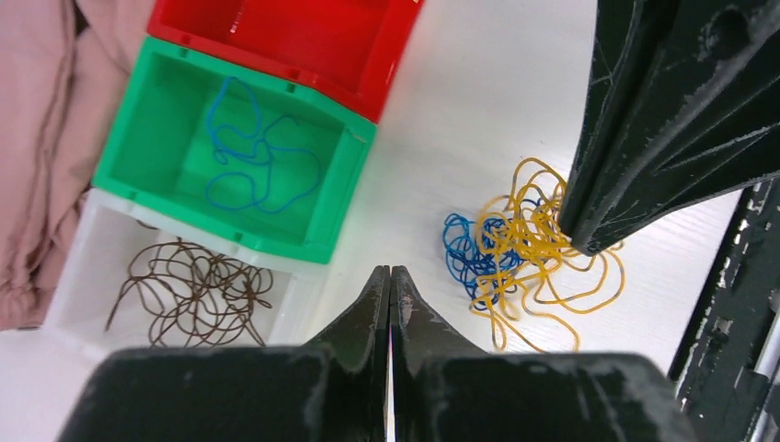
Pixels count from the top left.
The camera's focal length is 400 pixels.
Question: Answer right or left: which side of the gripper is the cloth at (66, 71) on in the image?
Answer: Left.

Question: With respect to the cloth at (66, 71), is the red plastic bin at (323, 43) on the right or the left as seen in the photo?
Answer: Right.

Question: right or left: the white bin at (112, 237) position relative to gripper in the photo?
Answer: Left.

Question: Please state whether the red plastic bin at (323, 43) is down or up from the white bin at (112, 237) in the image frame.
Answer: Up.

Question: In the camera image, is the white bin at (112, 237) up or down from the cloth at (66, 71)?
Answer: Down.

